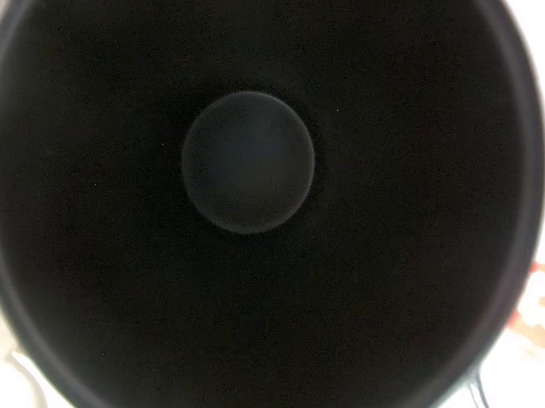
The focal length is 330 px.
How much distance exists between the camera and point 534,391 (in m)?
0.197

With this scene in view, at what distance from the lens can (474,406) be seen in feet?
0.631

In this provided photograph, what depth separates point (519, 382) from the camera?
19.5cm

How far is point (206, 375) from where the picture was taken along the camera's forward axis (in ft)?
0.204

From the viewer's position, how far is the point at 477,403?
0.192m

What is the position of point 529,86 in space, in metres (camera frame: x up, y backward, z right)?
(0.016, -0.052, 0.036)

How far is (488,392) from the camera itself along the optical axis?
192mm

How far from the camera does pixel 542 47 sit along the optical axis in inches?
7.77

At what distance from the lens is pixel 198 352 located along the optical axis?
6.6 cm

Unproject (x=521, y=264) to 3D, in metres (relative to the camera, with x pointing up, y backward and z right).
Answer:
(-0.007, -0.052, 0.033)

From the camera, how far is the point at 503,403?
0.194 meters
